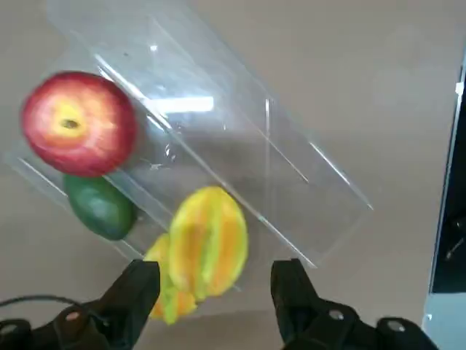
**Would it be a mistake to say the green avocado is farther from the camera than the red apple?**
no

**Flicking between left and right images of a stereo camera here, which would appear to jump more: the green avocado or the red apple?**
the red apple

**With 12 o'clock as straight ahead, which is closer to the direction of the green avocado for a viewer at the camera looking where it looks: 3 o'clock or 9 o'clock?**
9 o'clock

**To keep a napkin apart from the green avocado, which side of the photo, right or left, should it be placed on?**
right

